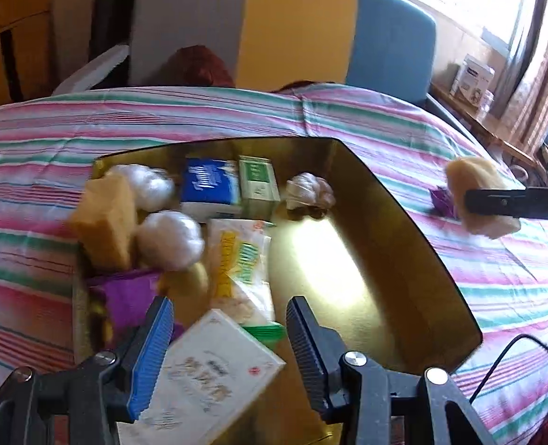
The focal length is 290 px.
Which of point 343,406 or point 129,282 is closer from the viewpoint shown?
point 343,406

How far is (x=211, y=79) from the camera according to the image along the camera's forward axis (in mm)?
754

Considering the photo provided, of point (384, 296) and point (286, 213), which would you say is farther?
point (286, 213)

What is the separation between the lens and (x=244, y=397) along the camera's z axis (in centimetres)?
12.5

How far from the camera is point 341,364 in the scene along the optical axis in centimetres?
7.8

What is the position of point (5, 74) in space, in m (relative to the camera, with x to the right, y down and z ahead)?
(-0.937, -0.557, 0.597)

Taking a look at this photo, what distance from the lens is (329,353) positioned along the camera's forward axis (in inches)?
3.28

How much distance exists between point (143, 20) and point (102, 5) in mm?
207

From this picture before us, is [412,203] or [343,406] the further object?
[412,203]

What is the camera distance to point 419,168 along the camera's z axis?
46.2 centimetres

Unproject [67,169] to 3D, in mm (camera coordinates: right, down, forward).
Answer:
(-249, -67, 283)

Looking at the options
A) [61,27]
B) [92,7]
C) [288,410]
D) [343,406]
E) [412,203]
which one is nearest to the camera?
[343,406]

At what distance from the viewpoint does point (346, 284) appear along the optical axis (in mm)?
252

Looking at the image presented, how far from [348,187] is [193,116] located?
0.829 feet

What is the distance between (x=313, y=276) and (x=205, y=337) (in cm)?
13.0

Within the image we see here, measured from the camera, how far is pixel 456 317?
0.659 ft

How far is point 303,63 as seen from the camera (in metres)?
0.867

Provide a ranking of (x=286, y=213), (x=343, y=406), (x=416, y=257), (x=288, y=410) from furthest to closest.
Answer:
(x=286, y=213) > (x=416, y=257) > (x=288, y=410) > (x=343, y=406)

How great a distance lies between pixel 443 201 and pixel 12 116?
74.3cm

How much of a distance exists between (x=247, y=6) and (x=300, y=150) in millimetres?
739

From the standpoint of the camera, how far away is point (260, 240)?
0.741 feet

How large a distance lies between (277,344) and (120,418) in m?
0.155

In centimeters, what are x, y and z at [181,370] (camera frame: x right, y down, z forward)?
(-4.4, 7.5, 12.7)
